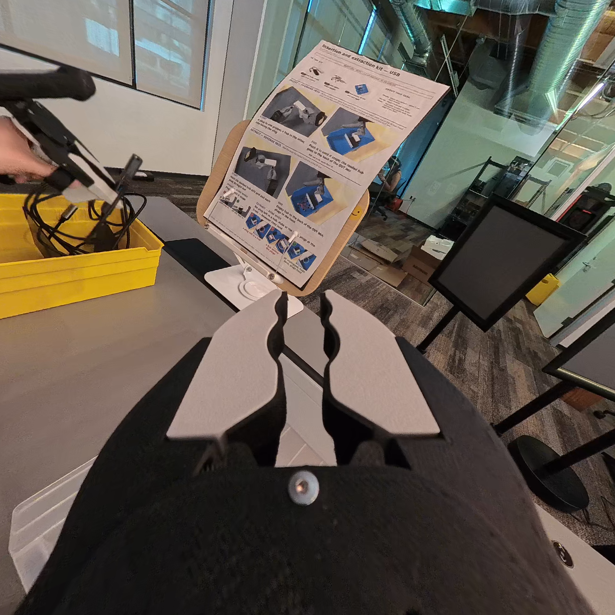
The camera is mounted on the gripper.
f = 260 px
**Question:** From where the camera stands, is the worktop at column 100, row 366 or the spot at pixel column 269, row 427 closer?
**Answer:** I'd say the spot at pixel column 269, row 427.

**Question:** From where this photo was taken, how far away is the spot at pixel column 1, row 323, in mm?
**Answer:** It's 381 millimetres away.

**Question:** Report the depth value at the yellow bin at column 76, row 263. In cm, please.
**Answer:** 40 centimetres.

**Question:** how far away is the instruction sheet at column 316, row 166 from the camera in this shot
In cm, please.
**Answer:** It's about 46 centimetres away.

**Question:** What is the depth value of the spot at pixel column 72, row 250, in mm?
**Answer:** That's 479 millimetres.

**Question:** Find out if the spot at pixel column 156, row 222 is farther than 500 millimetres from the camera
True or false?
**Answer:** true

